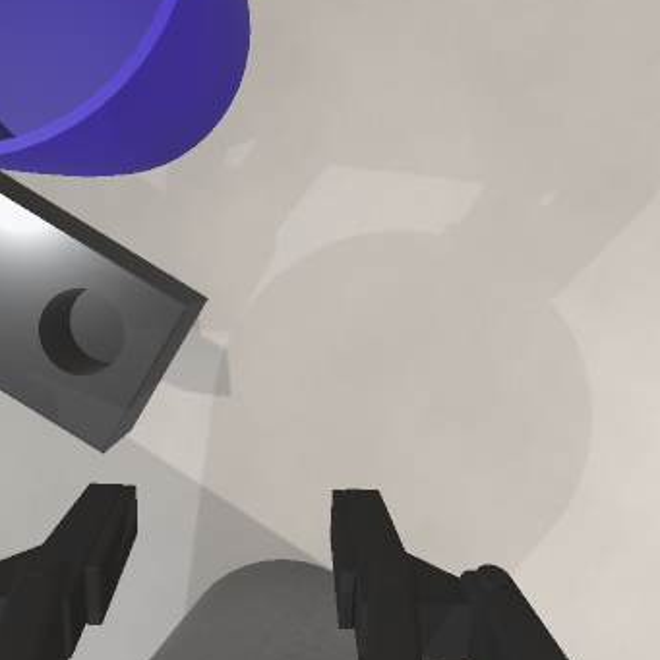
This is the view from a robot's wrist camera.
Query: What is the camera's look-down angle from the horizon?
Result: 82 deg
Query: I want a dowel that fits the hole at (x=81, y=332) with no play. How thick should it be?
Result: 2 centimetres
